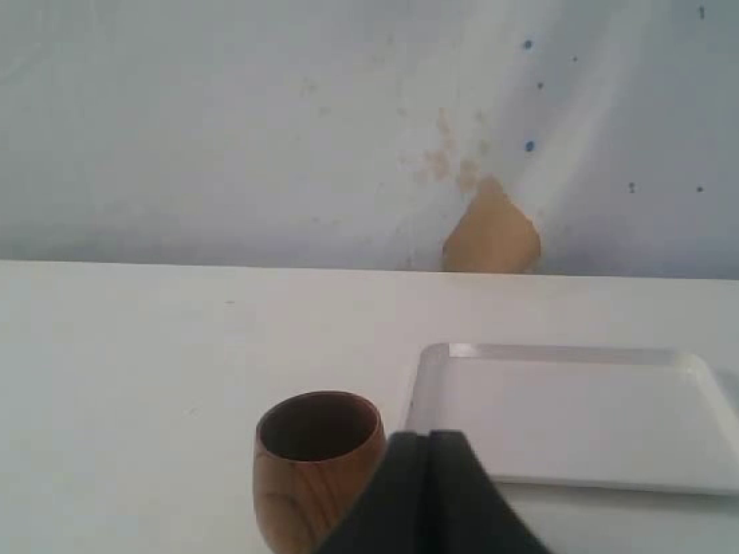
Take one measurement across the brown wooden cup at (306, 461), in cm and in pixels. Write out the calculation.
True span ≈ 8.6 cm
Opposite edges: (259, 527), (355, 395)
Span in the image = sqrt((355 - 259)^2 + (527 - 395)^2) = 163 px
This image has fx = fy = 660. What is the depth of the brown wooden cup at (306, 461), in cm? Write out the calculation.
Depth = focal length * true span / span in the image = 660 * 8.6 / 163 = 34.8 cm
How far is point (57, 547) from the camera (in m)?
0.374
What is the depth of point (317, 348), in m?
0.584
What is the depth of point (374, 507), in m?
0.087
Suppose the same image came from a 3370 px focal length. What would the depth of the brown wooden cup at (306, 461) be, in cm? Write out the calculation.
Depth = focal length * true span / span in the image = 3370 * 8.6 / 163 = 177.8 cm
